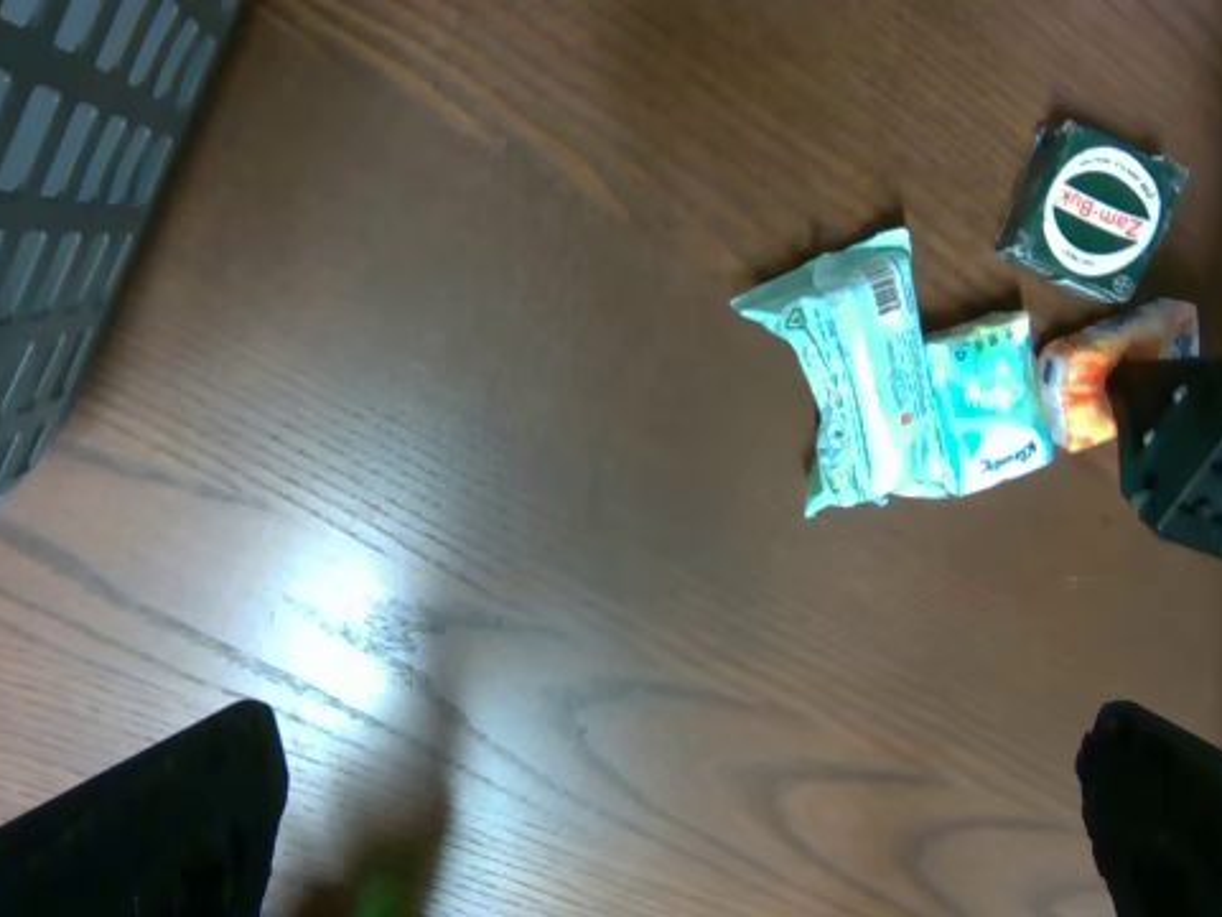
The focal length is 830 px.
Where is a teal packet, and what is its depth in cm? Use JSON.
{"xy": [836, 306], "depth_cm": 34.5}
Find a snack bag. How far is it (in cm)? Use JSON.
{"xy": [1154, 332], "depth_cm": 38.2}
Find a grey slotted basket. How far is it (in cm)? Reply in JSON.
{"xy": [26, 98], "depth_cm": 20.0}
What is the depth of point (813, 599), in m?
0.409
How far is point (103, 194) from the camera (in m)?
0.266
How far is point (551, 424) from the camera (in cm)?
36.8
